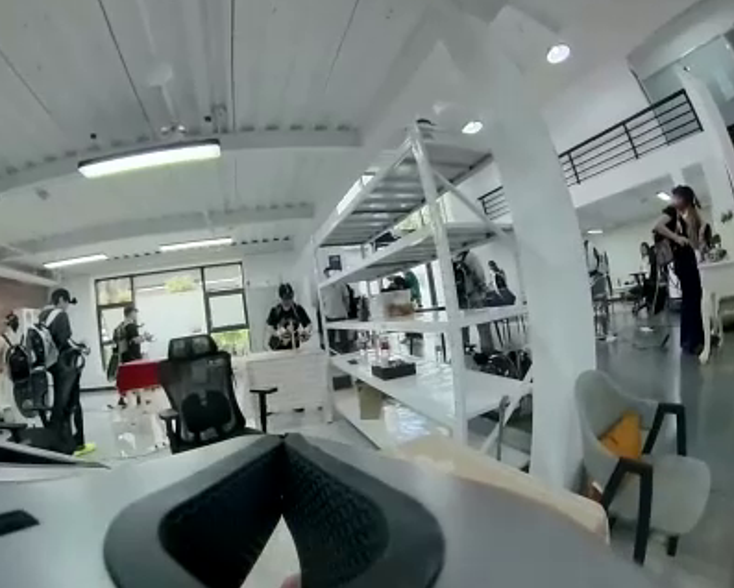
How far does the camera sit from the spot at (x=228, y=300)?
(A) 1.97 m
(B) 0.96 m
(C) 4.03 m

C

The desk seen at (x=514, y=483) vs the spot at (x=529, y=311), which is nearer the lens?
(A) the desk seen at (x=514, y=483)
(B) the spot at (x=529, y=311)

A

What depth does the camera see the spot at (x=209, y=235) at?
(A) 3.83 m
(B) 0.42 m
(C) 0.87 m
(D) 1.83 m

A

